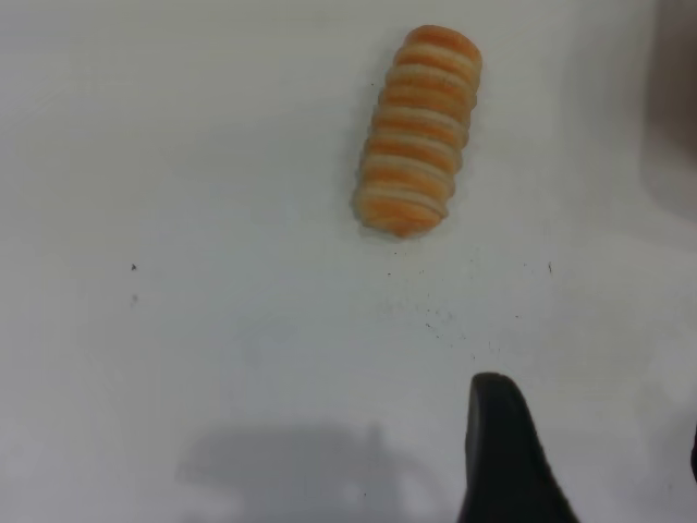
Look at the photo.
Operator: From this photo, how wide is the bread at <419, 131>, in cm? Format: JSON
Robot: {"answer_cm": 6.4}
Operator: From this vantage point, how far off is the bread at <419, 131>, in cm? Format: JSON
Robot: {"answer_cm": 42.6}
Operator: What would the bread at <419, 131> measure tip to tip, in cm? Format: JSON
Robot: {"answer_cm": 14.5}
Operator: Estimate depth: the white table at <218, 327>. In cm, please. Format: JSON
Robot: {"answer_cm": 42.5}
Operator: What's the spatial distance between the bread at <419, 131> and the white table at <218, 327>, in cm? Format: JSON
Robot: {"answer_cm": 17.9}
